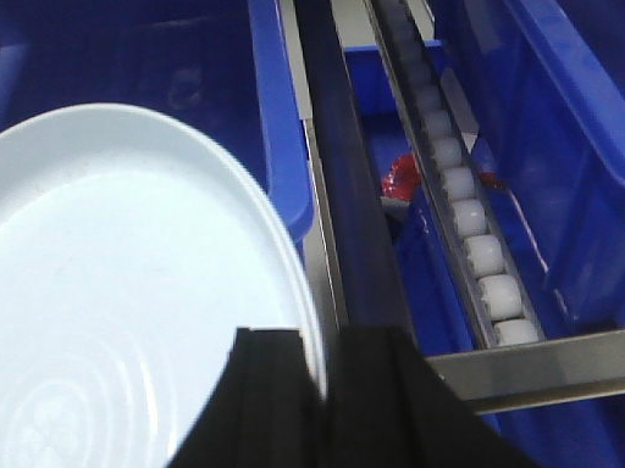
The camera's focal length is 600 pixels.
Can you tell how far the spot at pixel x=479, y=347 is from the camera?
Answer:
400 millimetres
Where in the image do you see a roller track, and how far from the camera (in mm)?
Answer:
x=463, y=213, 462 millimetres
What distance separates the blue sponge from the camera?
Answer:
not visible
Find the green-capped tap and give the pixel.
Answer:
no green-capped tap in view
